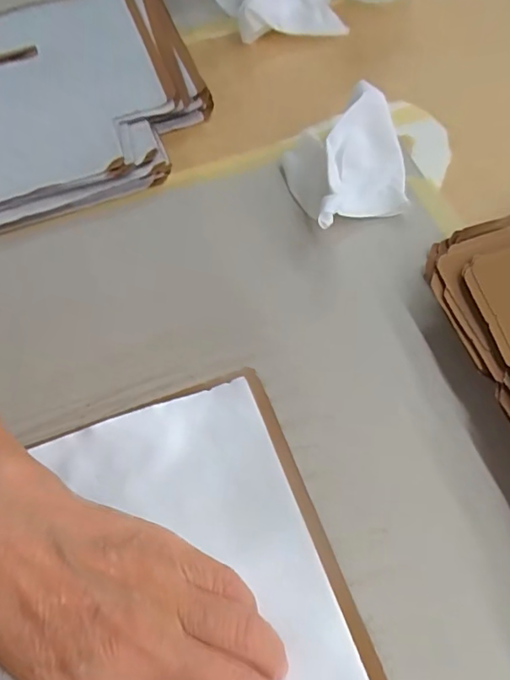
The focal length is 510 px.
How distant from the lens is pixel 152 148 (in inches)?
15.90

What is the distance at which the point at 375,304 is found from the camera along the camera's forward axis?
1.072 ft

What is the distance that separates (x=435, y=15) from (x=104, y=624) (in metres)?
0.521

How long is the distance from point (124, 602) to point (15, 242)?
28.7 cm

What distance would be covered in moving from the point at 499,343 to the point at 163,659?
0.227 meters

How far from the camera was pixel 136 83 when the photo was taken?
43.8cm

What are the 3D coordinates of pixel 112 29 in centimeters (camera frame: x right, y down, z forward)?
(-11.6, -25.5, 47.4)

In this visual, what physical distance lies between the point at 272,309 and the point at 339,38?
28.1cm

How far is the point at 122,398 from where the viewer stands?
316 mm

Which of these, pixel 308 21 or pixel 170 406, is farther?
pixel 308 21

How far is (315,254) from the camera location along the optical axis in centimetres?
36.2

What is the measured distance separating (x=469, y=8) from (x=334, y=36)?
0.121m

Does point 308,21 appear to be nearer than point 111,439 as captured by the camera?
No

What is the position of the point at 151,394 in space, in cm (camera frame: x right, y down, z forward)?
(-6.1, 3.8, 31.5)

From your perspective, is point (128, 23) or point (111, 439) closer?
point (111, 439)

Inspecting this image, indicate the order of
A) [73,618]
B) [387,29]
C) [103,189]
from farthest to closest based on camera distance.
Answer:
[387,29]
[103,189]
[73,618]

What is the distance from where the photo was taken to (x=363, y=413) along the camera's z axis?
0.290 m

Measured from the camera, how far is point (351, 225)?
0.364 m

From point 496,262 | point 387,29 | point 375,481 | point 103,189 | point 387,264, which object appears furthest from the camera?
point 387,29

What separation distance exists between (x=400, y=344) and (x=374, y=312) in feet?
0.092

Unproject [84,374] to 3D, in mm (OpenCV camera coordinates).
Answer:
(-104, 26, 328)

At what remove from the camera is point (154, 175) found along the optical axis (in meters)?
0.406

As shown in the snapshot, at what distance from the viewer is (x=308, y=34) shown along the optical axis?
18.88 inches
